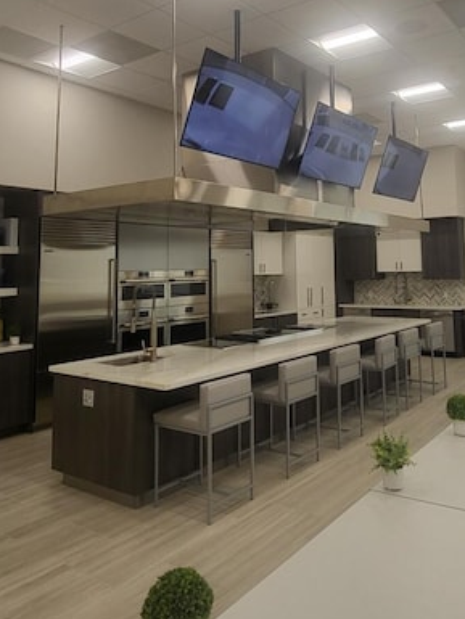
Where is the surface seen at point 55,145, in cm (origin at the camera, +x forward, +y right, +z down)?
(579, -177, -171)

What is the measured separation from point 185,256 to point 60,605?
4.33 m

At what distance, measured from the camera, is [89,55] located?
5115 mm

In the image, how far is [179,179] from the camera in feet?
10.6

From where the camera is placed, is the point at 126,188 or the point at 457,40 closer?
the point at 126,188

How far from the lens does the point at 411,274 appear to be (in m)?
9.58

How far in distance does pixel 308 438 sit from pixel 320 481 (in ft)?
3.57

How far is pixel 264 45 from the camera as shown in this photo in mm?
4629

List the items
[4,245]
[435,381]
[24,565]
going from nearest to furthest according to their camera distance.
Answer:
[24,565] → [4,245] → [435,381]

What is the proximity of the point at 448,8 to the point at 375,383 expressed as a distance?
4.25 meters

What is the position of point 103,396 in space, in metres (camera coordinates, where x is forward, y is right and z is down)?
(4.16, -0.84, 0.54)

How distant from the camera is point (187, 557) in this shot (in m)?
3.31

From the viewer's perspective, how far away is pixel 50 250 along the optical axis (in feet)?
19.0

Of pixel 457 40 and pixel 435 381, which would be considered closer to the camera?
pixel 457 40

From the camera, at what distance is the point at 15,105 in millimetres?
5507

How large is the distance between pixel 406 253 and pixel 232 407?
6313 mm

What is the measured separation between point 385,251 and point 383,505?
781 centimetres

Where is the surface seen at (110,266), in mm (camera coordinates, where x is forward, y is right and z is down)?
(6251, -1270, -526)

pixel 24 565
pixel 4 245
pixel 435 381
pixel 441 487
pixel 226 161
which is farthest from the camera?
pixel 435 381

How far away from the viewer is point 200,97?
11.1 ft

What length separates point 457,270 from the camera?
351 inches

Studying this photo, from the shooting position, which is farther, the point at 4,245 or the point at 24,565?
the point at 4,245

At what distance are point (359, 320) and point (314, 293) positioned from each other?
1733 millimetres
